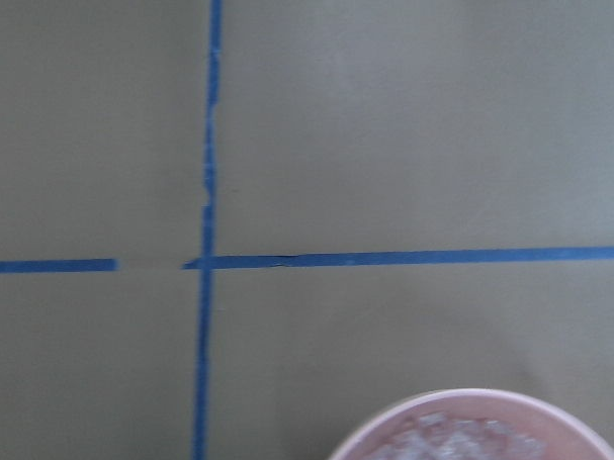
So how far away from us is the point at column 599, row 113 in this picture (cm)? Round it. Return JSON.
Answer:
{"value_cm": 39}
So how far away from us is the point at column 354, row 233 in this picture (cm)? Round it. Return JSON.
Answer:
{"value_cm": 37}
So how far away from us is the point at column 562, row 316 in this picture (cm)? Round it. Return JSON.
Answer:
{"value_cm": 37}
So how far away from us is the point at column 421, row 308 in this picture (cm)? Round it. Return JSON.
Answer:
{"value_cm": 36}
So how far away from us is the point at column 611, row 12 in this picture (cm)? Round it. Return JSON.
Answer:
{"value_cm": 40}
So how far away from us is the point at column 421, row 39 in this picture (cm)? Round it. Return JSON.
Answer:
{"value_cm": 39}
In the actual world, the point at column 480, row 124 is how far from the point at column 421, row 308 (cm)? Round it. Return JSON.
Answer:
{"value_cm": 16}
What's the z-distance of the point at column 480, row 124 from the camera (cm)? Round it. Return JSON.
Answer:
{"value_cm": 38}
